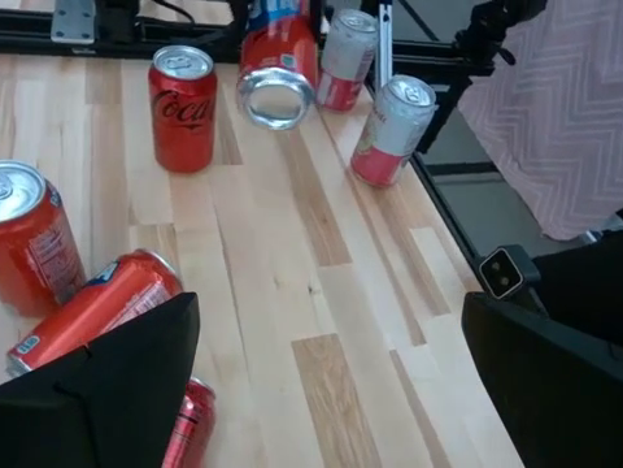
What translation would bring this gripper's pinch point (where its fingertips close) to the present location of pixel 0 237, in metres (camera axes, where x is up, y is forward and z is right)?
(0.018, 0.142, -0.199)

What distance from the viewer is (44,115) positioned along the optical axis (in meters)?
0.48

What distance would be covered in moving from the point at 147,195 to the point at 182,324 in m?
0.39

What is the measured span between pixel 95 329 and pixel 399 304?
0.28 metres

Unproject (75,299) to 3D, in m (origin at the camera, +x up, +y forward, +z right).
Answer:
(-0.046, 0.285, -0.165)

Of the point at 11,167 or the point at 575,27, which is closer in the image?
the point at 11,167

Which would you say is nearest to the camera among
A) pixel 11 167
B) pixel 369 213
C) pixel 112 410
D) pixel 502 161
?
pixel 112 410

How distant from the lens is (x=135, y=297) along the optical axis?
30.2cm

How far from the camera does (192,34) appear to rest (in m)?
0.62

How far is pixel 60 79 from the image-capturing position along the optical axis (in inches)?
20.86

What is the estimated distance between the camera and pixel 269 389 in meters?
0.34

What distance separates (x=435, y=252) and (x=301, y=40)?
279 millimetres

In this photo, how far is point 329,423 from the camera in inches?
13.29

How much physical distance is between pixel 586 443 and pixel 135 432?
7.6 cm

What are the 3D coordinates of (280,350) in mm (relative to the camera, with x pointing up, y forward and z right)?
(-102, 367, -27)

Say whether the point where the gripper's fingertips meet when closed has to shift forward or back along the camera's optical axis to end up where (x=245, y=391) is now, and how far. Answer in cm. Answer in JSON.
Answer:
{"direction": "forward", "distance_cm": 22.6}

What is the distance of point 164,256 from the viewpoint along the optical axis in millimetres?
400

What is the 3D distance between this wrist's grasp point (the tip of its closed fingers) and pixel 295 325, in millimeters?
286

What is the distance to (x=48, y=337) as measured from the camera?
0.862 ft

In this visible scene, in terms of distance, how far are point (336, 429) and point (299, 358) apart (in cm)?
6.6

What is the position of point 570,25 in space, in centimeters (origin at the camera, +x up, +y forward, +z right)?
(103.8, 214.0, 128.8)

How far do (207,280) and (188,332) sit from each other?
309 millimetres

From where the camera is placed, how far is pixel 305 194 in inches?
19.95

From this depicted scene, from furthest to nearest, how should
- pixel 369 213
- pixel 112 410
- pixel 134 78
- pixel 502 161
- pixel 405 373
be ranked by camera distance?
1. pixel 502 161
2. pixel 134 78
3. pixel 369 213
4. pixel 405 373
5. pixel 112 410

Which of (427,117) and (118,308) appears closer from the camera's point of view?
(118,308)

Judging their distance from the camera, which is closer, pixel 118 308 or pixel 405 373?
pixel 118 308

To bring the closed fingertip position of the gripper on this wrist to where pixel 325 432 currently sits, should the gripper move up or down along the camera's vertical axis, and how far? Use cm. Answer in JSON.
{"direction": "down", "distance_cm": 13.7}
